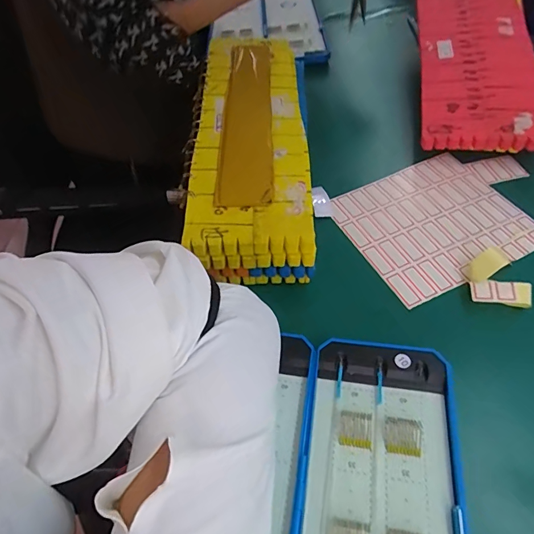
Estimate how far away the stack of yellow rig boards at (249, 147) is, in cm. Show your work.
Edges: (246, 38), (246, 285)
True size ≈ 24.9 cm
Size in pixels = 285 − 38 = 247 px
Focal length ≈ 410 px
Distance = focal length × true size / size in pixels = 410 × 24.9 / 247 = 41.3 cm
